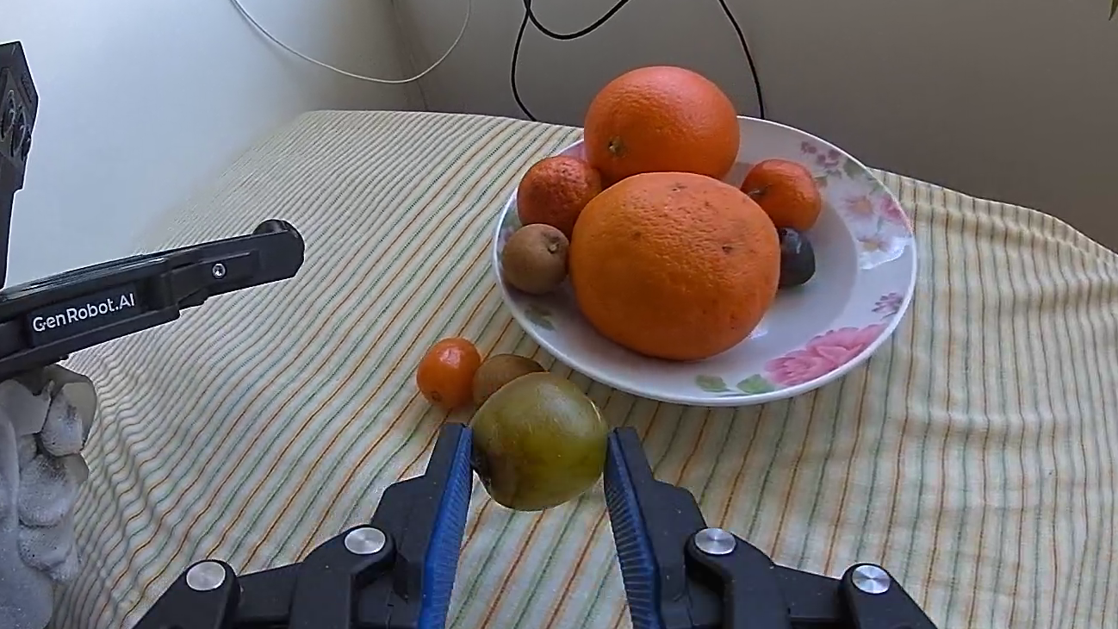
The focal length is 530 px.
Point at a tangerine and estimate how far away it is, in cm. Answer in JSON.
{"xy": [674, 258], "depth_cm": 15.2}
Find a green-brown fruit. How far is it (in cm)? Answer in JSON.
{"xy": [536, 437], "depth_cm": 11.0}
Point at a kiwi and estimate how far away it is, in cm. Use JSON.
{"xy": [536, 250], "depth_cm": 18.5}
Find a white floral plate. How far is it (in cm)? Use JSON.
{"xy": [822, 327], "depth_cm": 17.1}
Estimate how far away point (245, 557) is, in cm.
16.5
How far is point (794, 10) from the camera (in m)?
0.36
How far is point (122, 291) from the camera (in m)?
0.10
